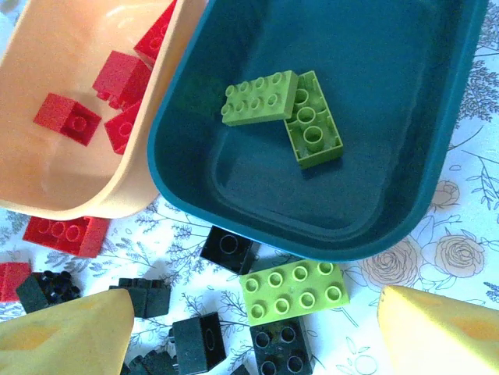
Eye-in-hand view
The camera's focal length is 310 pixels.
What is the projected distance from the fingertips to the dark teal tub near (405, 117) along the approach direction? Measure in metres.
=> 0.146 m.
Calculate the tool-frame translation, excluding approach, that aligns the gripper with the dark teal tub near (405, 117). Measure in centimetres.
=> You'd move 11.0 cm to the right and 2.6 cm up.
